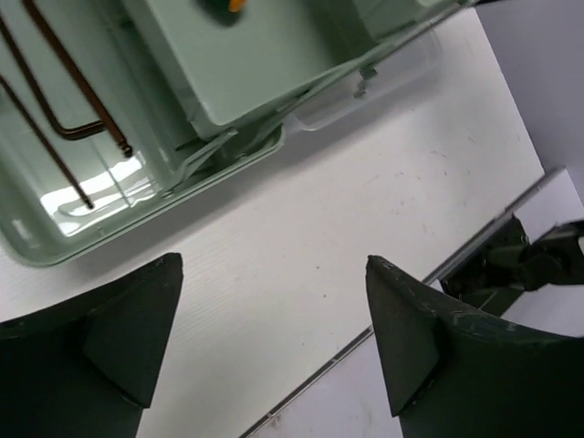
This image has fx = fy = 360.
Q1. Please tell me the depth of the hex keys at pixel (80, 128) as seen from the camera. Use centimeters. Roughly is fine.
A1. 33cm

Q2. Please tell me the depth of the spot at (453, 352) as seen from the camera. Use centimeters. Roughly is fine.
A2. 7cm

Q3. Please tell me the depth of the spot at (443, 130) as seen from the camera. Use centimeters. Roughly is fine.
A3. 54cm

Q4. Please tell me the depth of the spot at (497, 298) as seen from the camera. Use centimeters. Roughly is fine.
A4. 55cm

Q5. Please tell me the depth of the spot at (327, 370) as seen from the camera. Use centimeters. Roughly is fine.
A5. 41cm

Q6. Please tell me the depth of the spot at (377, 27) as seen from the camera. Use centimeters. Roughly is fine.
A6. 23cm

